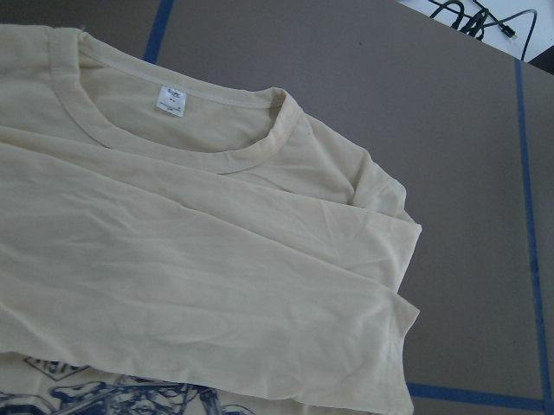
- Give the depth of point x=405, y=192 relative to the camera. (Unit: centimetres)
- Approximately 36.3 cm.
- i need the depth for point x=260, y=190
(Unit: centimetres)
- Approximately 32.2 cm.
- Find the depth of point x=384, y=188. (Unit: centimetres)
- Approximately 35.9 cm.
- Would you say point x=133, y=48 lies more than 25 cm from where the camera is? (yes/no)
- Yes.
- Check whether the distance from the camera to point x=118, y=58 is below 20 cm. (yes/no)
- No.
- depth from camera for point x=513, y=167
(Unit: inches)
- Approximately 17.1 in.
